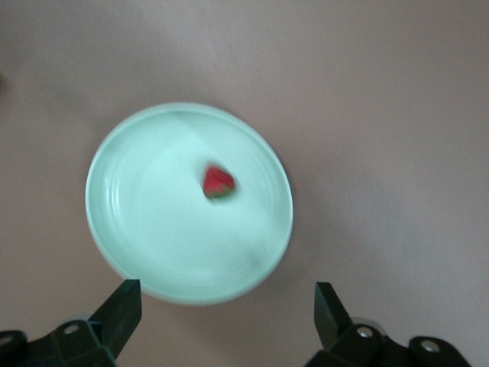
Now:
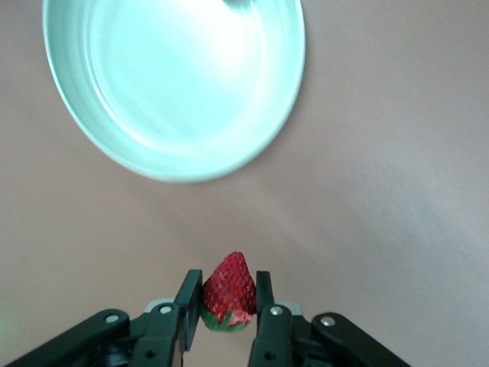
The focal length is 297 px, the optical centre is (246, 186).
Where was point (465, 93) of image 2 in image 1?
[407, 228]
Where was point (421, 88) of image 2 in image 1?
[376, 225]
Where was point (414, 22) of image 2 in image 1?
[368, 183]
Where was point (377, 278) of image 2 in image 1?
hidden
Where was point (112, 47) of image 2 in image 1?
[138, 201]
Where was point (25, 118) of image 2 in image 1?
[57, 251]
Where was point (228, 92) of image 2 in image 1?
[233, 232]
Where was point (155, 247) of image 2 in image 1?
[172, 345]
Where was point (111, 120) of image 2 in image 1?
[137, 255]
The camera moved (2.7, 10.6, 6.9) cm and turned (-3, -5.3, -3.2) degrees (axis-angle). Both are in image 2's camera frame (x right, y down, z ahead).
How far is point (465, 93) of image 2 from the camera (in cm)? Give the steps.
Match in image 1: (407, 228)
Lens distortion: small
With the camera's turn undone = (407, 228) rotated by (3, 5.3, 3.2) degrees = (441, 224)
Disparity in y = 224 - 93 = 131 px
Pixels from centre = 224 - 186 = 38 px
Depth = (focal length · move down - pixels from centre · move ahead) / disparity = (297 · 10.6 - 38 · 6.9) / 131 = (3148.2 - 262.2) / 131 = 2886 / 131 = 22.0 cm
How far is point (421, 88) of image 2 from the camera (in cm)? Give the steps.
Match in image 1: (376, 225)
Lens distortion: small
With the camera's turn undone = (376, 225) rotated by (3, 5.3, 3.2) degrees = (407, 219)
Disparity in y = 219 - 88 = 131 px
Pixels from centre = 219 - 186 = 33 px
Depth = (focal length · move down - pixels from centre · move ahead) / disparity = (297 · 10.6 - 33 · 6.9) / 131 = (3148.2 - 227.7) / 131 = 2920.5 / 131 = 22.3 cm
